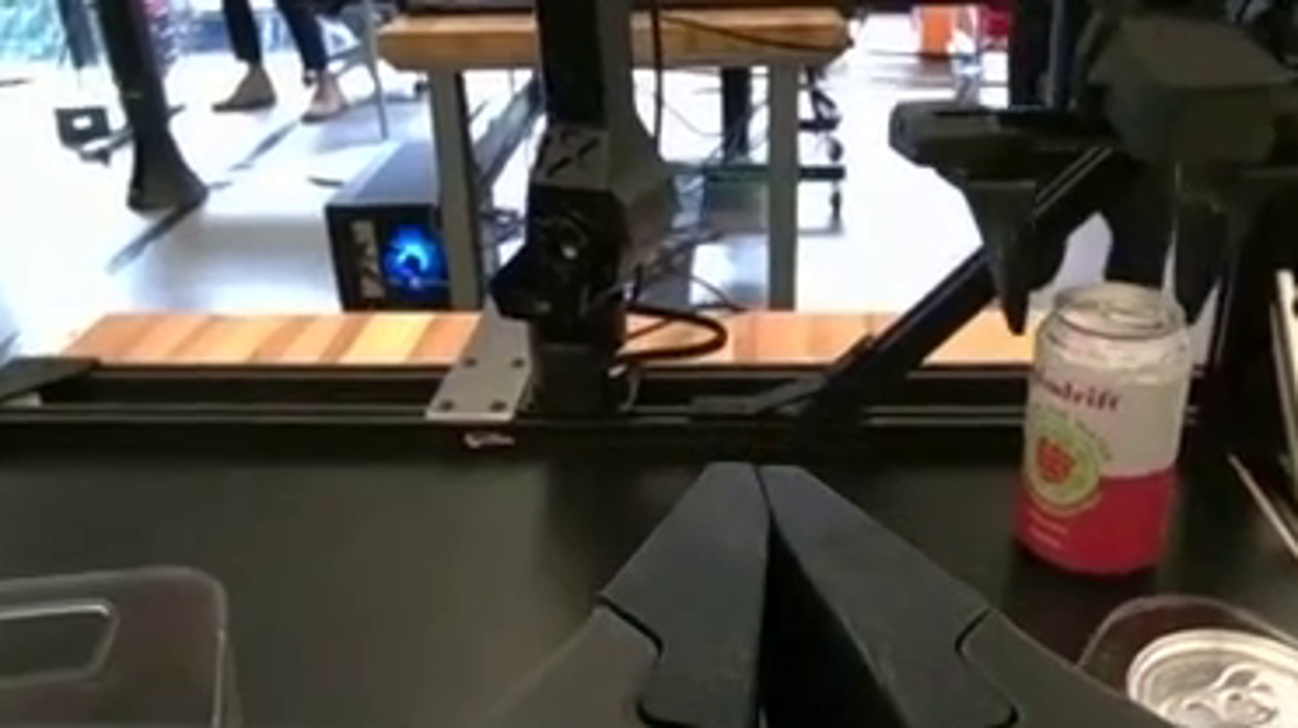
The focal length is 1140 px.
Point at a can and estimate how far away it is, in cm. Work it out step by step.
Pixel: (1107, 400)
Edge pixels: (1028, 418), (1180, 439)
Span in the image = sqrt((1180 - 1028)^2 + (439 - 418)^2) = 153 px
Physical span ≈ 6.3 cm
Distance = focal length * physical span / span in the image = 1140 * 6.3 / 153 = 46.9 cm
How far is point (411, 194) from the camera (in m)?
2.248
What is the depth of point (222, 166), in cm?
392.8
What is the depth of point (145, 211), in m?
3.595
